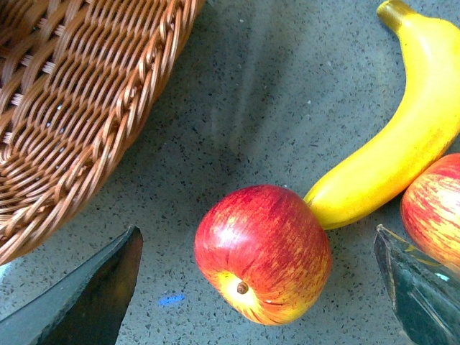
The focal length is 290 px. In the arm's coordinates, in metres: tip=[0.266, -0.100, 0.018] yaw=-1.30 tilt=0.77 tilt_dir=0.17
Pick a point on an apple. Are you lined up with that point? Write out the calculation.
Apple: at (262, 249)
Going straight down, the gripper lands at: (240, 238)
Gap right in the image ≈ 0.009 m
Gap up in the image ≈ -0.005 m
Image right, in the arm's axes = (cos(yaw), sin(yaw)) = (cos(-1.30), sin(-1.30)) = (0.267, -0.964)
Image up, in the arm's axes = (-sin(yaw), cos(yaw)) = (0.964, 0.267)
Move = gap right × image right + gap up × image up = 0.009 × (0.267, -0.964) + (-0.005) × (0.964, 0.267) = (-0.002, -0.010) m
New position = tip + move = (0.266, -0.100) + (-0.002, -0.010) = (0.264, -0.110) m
Distance to move = √((-0.002)² + (-0.010)²) = 0.010 m
Lined up (within 0.02 m)? 0.010 < 0.02, so yes
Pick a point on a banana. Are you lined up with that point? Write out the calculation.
Banana: at (424, 126)
Going straight down, the gripper lands at: (240, 238)
Gap right in the image ≈ 0.122 m
Gap up in the image ≈ 0.074 m
Image right, in the arm's axes = (cos(yaw), sin(yaw)) = (cos(-1.30), sin(-1.30)) = (0.267, -0.964)
Image up, in the arm's axes = (-sin(yaw), cos(yaw)) = (0.964, 0.267)
Move = gap right × image right + gap up × image up = 0.122 × (0.267, -0.964) + 0.074 × (0.964, 0.267) = (0.104, -0.098) m
New position = tip + move = (0.266, -0.100) + (0.104, -0.098) = (0.370, -0.198) m
Distance to move = √(0.104² + (-0.098)²) = 0.143 m
Lined up (within 0.02 m)? 0.143 ≥ 0.02, so no
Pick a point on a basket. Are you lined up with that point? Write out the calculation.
Basket: at (87, 64)
Going straight down, the gripper lands at: (240, 238)
Gap right in the image ≈ -0.105 m
Gap up in the image ≈ 0.123 m
Image right, in the arm's axes = (cos(yaw), sin(yaw)) = (cos(-1.30), sin(-1.30)) = (0.267, -0.964)
Image up, in the arm's axes = (-sin(yaw), cos(yaw)) = (0.964, 0.267)
Move = gap right × image right + gap up × image up = -0.105 × (0.267, -0.964) + 0.123 × (0.964, 0.267) = (0.091, 0.134) m
New position = tip + move = (0.266, -0.100) + (0.091, 0.134) = (0.357, 0.034) m
Distance to move = √(0.091² + 0.134²) = 0.162 m
Lined up (within 0.02 m)? 0.162 ≥ 0.02, so no
